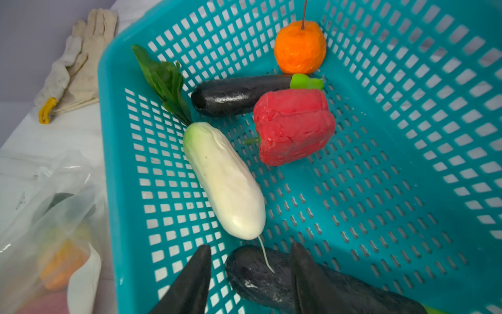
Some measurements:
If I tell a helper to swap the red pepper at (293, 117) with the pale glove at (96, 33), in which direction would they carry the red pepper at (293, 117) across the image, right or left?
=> Left.
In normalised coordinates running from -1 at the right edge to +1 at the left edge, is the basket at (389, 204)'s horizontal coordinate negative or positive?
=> Negative.
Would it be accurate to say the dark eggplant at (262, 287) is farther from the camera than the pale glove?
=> No.
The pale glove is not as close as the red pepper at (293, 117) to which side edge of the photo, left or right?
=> Right.
